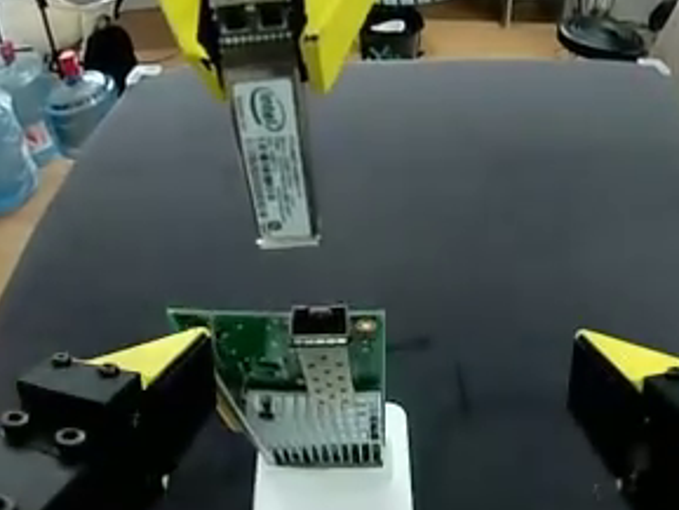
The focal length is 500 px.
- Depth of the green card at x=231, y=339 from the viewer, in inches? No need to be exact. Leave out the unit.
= 6
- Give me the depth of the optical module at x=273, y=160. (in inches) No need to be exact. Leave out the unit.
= 4
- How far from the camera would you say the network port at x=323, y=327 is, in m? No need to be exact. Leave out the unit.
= 0.14
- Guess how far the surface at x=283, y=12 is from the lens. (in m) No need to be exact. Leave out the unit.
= 0.10
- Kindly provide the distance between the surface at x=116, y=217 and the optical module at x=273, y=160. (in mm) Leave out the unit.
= 330
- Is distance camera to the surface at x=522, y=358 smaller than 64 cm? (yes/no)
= yes
